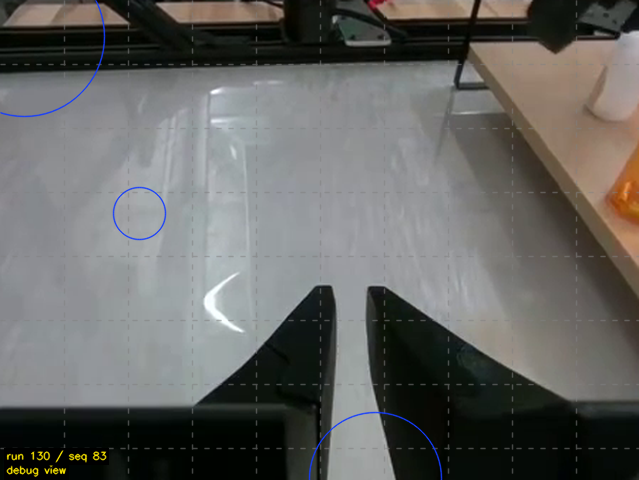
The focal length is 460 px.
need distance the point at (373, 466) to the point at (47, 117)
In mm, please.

About 391 mm.

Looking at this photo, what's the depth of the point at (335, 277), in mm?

Maybe 295 mm.

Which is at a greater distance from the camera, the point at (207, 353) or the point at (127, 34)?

Probably the point at (127, 34).

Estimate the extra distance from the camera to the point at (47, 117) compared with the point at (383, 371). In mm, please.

Looks like 315 mm.

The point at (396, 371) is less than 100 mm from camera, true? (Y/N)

Y.

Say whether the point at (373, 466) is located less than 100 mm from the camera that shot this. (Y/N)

N.

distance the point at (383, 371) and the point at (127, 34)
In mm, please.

I'd say 508 mm.

